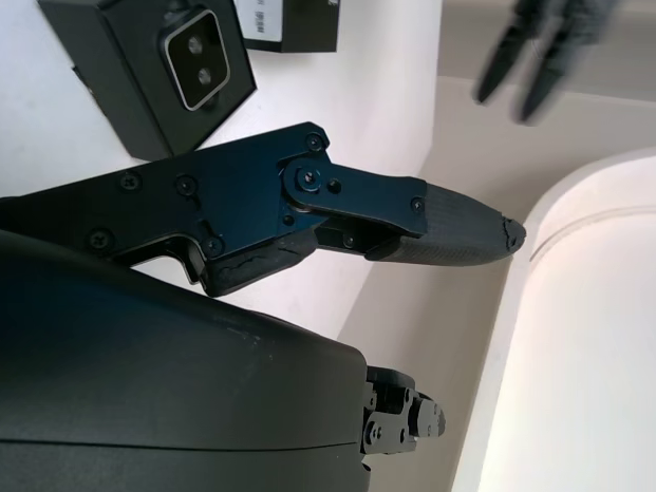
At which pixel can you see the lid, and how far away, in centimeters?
(292,14), 29.5 centimeters

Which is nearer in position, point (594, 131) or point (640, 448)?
point (640, 448)

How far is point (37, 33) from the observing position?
18.9cm

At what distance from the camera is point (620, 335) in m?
0.962

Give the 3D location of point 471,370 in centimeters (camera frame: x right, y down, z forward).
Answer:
(38.0, 32.8, 108.4)

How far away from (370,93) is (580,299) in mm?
832

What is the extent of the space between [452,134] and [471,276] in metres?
0.611

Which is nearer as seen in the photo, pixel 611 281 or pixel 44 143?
pixel 44 143

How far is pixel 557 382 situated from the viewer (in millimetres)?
944

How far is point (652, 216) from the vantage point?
1097mm

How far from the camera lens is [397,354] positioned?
3.776 feet

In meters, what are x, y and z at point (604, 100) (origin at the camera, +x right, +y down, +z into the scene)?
(1.002, -0.526, 1.464)

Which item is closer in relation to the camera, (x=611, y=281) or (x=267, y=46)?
(x=267, y=46)

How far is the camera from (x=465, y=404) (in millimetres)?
1034

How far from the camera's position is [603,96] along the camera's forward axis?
148.4 cm

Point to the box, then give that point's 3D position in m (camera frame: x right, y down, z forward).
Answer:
(108, 70), at (-0.104, -0.083, 0.196)

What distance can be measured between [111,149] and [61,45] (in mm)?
57

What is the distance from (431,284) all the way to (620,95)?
1.017 meters

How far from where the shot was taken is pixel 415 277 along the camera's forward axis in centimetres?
126.3
